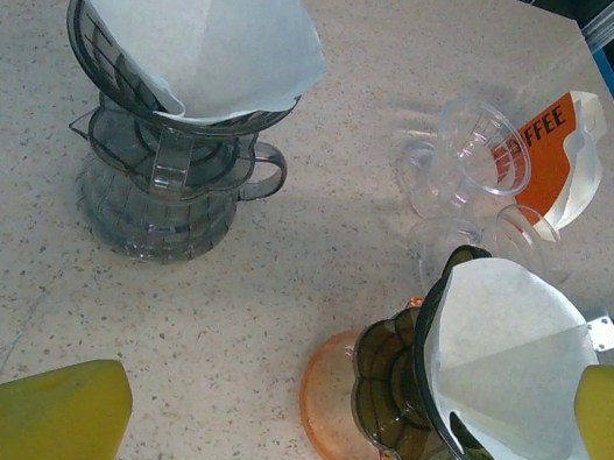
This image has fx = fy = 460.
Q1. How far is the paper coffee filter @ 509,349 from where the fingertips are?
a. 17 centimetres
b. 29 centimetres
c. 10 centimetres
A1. a. 17 centimetres

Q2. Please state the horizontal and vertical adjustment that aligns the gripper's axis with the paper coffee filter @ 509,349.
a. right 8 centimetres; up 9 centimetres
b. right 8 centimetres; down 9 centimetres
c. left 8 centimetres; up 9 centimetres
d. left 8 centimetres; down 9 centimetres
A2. b. right 8 centimetres; down 9 centimetres

